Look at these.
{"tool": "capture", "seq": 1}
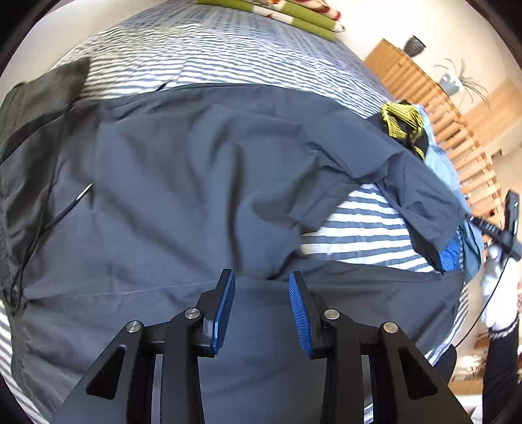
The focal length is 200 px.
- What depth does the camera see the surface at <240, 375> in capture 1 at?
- 0.134 m
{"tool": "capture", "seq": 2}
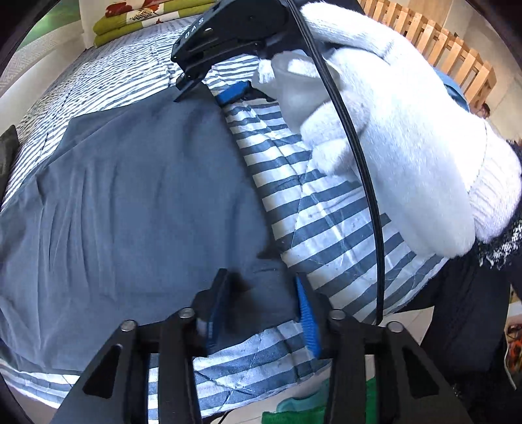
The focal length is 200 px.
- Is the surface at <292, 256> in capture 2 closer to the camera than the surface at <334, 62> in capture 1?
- yes
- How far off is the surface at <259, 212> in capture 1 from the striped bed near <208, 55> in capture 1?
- 0.349 m
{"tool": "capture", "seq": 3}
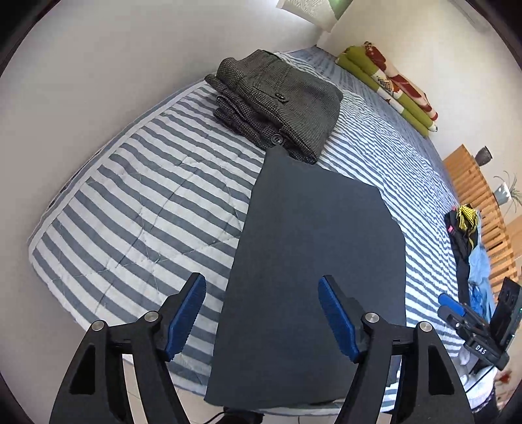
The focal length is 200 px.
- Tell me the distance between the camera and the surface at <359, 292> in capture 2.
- 0.127 m
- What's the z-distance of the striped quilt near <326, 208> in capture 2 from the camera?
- 0.150 m
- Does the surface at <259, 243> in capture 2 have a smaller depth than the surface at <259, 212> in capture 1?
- yes
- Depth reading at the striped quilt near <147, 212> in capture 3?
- 0.187 m
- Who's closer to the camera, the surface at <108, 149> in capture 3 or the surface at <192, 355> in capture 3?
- the surface at <192, 355> in capture 3
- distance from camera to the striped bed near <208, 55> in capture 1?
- 0.293 m
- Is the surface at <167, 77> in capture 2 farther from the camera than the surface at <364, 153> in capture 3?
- no
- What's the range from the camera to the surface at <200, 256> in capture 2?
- 0.126 m
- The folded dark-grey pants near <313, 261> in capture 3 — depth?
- 0.201 m
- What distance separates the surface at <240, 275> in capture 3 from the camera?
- 0.176 m
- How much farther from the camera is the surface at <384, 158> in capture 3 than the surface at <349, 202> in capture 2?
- 0.289 m
